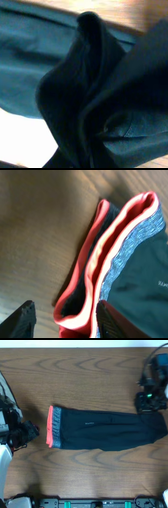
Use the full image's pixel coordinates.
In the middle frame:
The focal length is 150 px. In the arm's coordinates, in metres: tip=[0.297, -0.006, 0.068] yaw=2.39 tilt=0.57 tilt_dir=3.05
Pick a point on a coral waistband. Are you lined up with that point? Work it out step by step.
Coral waistband: at (102, 264)
Going straight down, the gripper lands at: (32, 276)
Gap right in the image ≈ 0.062 m
Gap up in the image ≈ 0.017 m
Image right, in the arm's axes = (cos(yaw), sin(yaw)) = (cos(2.39), sin(2.39)) = (-0.731, 0.683)
Image up, in the arm's axes = (-sin(yaw), cos(yaw)) = (-0.683, -0.731)
Move = gap right × image right + gap up × image up = 0.062 × (-0.731, 0.683) + 0.017 × (-0.683, -0.731) = (-0.057, 0.030) m
New position = tip + move = (0.297, -0.006) + (-0.057, 0.030) = (0.240, 0.024) m
Length of the move = √((-0.057)² + 0.030²) = 0.064 m
Lined up (within 0.02 m)? 0.064 ≥ 0.02, so no
